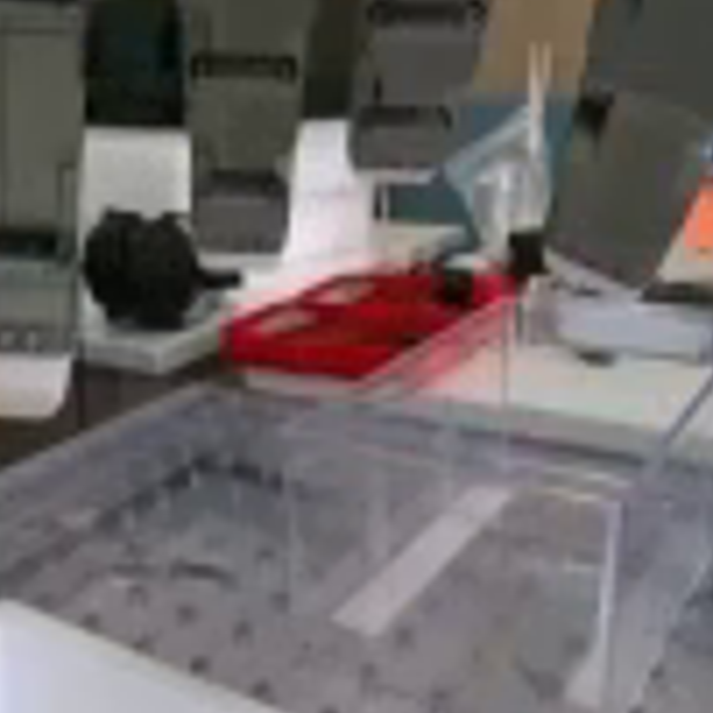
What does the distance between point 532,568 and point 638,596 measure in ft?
0.107

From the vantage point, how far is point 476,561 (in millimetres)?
333

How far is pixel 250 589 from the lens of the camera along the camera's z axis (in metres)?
0.363

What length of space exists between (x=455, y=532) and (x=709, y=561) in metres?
0.112

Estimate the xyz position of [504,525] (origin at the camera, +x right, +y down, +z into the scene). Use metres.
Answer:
(0.048, 0.043, 0.328)

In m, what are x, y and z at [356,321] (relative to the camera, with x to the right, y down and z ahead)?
(-0.002, -0.024, 0.953)

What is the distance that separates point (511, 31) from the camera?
2.825 m

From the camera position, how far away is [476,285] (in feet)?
3.339

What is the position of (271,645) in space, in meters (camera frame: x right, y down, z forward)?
(-0.029, 0.075, 0.328)

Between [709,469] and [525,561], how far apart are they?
0.083m

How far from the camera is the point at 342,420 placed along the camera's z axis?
0.349 meters

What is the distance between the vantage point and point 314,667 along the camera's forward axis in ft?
1.032

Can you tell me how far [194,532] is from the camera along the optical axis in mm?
407

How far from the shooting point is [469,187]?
124.4cm

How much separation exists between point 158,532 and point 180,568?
0.034 m

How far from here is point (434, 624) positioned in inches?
13.10
